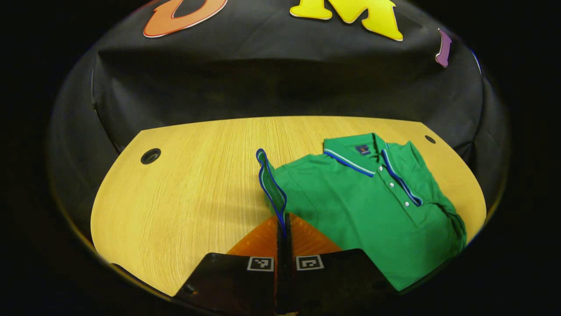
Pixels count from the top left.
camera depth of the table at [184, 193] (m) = 0.173
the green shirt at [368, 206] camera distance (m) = 0.161
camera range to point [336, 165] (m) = 0.222
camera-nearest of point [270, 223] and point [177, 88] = point [270, 223]
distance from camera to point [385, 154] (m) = 0.216
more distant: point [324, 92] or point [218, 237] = point [324, 92]
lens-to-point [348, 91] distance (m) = 0.309
